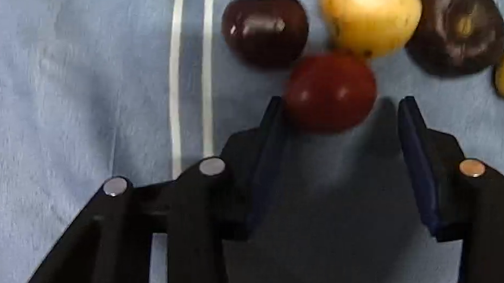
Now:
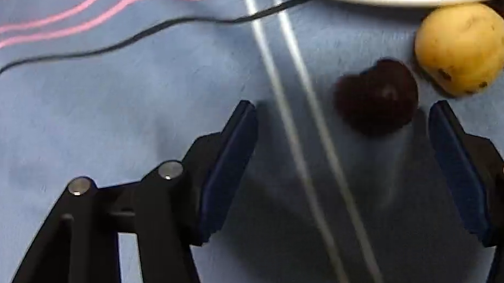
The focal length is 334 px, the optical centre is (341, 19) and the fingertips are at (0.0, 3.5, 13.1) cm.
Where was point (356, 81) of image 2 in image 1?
[247, 3]
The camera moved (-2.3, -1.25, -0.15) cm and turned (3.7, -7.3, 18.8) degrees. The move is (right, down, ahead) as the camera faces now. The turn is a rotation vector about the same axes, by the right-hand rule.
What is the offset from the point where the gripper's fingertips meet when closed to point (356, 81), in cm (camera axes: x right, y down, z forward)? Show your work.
Match in image 1: (247, 3)
Lens distortion: small
Corrected for the turn = (247, 3) rotated by (-3.7, 7.3, -18.8) degrees = (294, 48)
Parallax in x = 294 - 356 = -62 px
Pixels from centre = 294 - 341 = -47 px
Depth = (focal length * move right - pixels from centre * move ahead) / parallax = (334 * (-2.3) - (-47) * (-0.15)) / (-62) = (-768.2 - 7.05) / (-62) = -775.25 / (-62) = 12.5 cm
Right of the camera = (x - centre x) * depth / focal length = (356 - 341) * 12.5 / 334 = 0.6 cm
Down from the camera = (y - centre y) * depth / focal length = (81 - 19) * 12.5 / 334 = 2.3 cm
From the fingertips = (right, down, depth) - fingertips = (0.6, 2.3, 12.5) - (0.0, 3.5, 13.1) = (0.6, -1.2, -0.6) cm
Between the fingers? maybe
